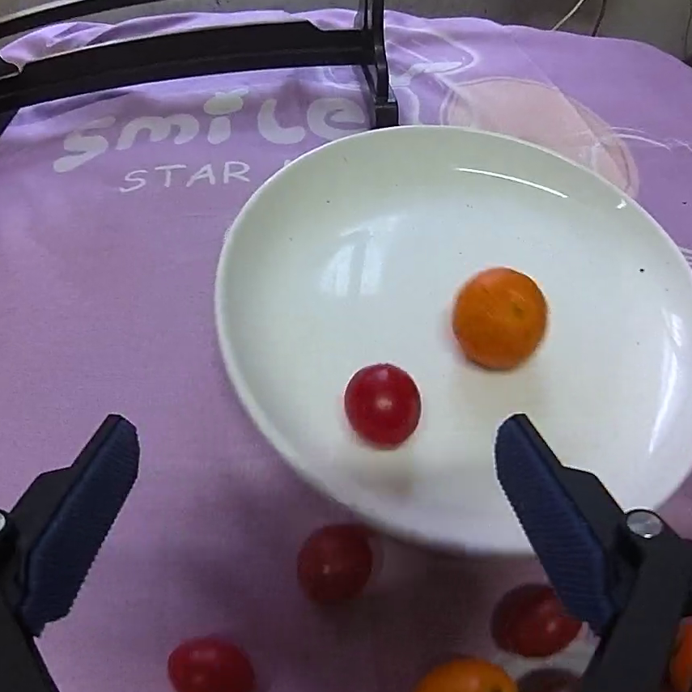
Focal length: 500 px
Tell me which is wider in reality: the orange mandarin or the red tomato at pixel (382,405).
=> orange mandarin
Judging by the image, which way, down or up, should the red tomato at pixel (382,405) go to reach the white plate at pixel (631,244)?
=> up
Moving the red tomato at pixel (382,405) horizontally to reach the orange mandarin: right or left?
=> right
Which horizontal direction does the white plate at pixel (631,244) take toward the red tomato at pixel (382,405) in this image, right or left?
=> left
